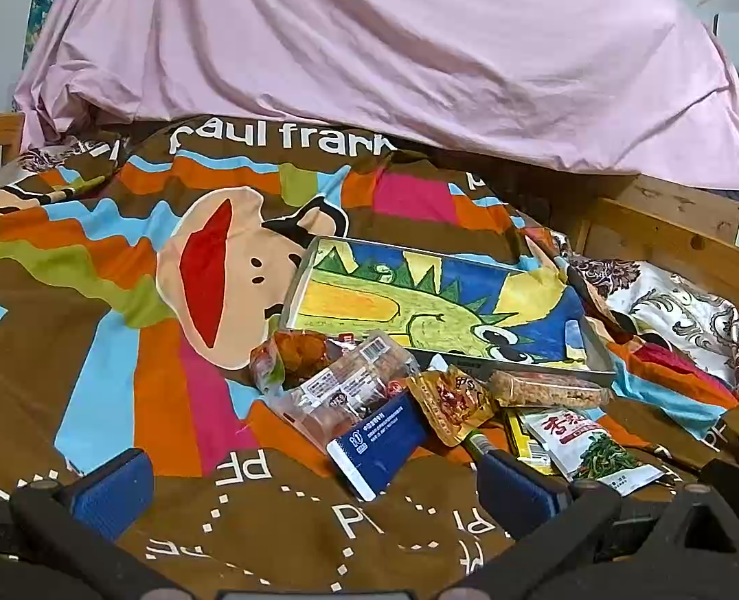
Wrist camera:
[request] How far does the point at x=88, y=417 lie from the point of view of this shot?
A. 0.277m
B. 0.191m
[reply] A
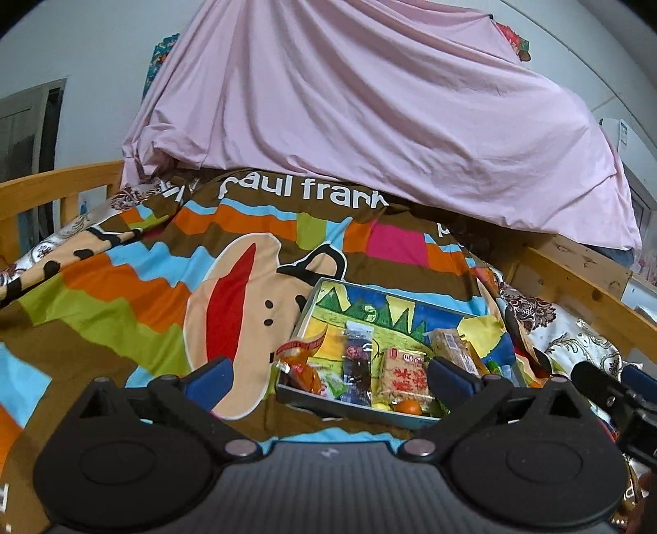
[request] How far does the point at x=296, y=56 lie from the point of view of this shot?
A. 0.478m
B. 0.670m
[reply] B
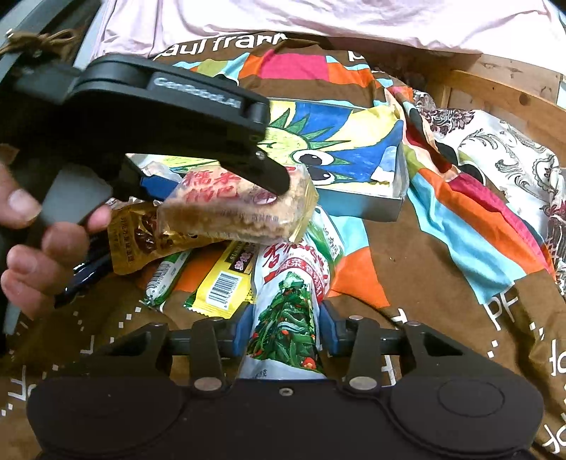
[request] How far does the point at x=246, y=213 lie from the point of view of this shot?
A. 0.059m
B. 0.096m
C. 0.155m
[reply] C
